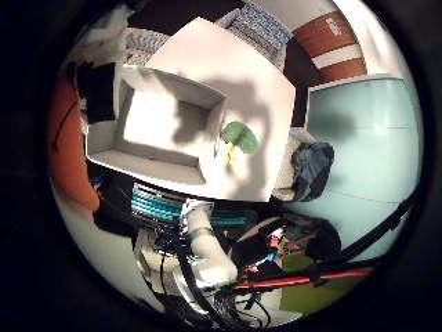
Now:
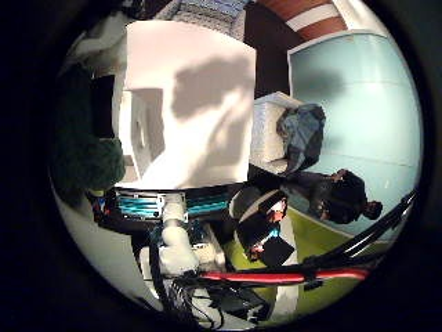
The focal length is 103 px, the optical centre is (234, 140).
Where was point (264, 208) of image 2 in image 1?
[264, 232]
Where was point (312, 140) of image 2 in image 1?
[320, 175]
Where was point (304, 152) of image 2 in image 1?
[311, 185]
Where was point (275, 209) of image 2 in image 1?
[274, 235]
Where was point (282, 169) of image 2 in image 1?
[289, 197]
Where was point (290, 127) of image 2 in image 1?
[303, 161]
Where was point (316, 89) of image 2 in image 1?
[329, 128]
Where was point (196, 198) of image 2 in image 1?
[220, 210]
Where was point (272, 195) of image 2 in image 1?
[274, 221]
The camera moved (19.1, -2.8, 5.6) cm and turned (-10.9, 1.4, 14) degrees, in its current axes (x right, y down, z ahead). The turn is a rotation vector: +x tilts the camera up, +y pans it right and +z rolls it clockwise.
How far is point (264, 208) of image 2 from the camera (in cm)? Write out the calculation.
In image 1: (264, 232)
Lens distortion: too large to triangulate
Depth by eye: about 95.4 cm
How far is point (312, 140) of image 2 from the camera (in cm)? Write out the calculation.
In image 1: (320, 175)
Lens distortion: too large to triangulate
Depth by eye: about 107.7 cm
